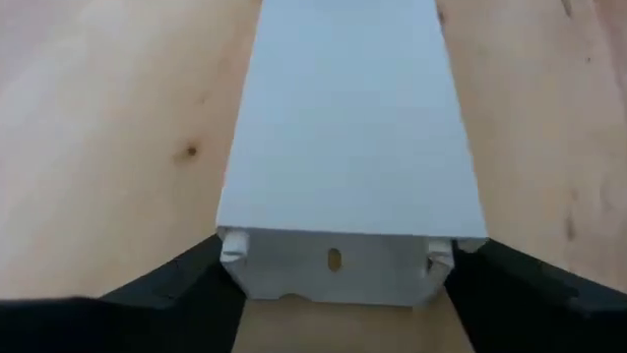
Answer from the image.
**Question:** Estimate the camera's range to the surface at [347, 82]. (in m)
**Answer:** 0.101

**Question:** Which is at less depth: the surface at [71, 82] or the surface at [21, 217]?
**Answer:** surface at [21, 217]

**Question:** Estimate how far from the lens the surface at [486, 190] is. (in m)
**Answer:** 0.136

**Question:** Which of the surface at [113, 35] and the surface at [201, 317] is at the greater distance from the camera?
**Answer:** surface at [113, 35]

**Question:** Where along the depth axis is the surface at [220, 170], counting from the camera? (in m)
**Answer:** 0.135

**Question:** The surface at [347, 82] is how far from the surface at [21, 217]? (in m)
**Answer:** 0.130

